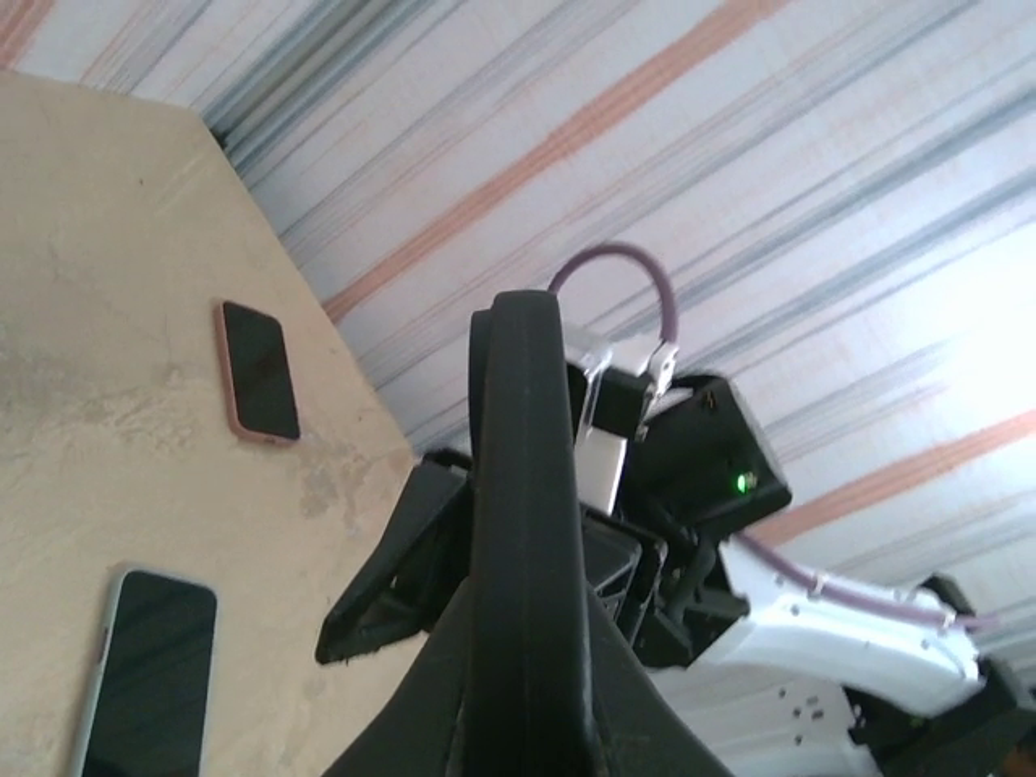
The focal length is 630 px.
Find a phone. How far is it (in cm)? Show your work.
Location: (149, 683)
Opposite edges: (95, 671), (209, 683)
Size in pixels = sqrt((209 - 95)^2 + (683 - 671)^2) = 115 px
Physical size ≈ 7.1 cm
Distance from the camera = focal length * physical size / size in pixels = 630 * 7.1 / 115 = 38.9 cm
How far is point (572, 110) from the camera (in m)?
0.708
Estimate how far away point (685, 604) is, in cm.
32.0
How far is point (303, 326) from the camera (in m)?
0.717
